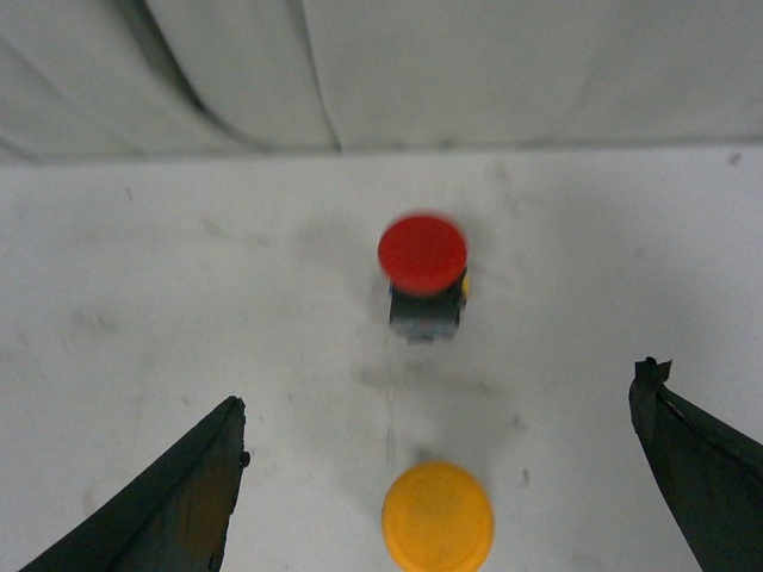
lateral move to align with the cap located at (422,249) - right by 0.9 centimetres
lateral move to align with the yellow button located at (435,513) - right by 1.0 centimetres
the yellow button located at (435,513) ahead of fingertips along the tool axis - 2.5 centimetres
the yellow button located at (435,513) vertical displacement from fingertip boresight, wrist camera - down by 7.4 centimetres
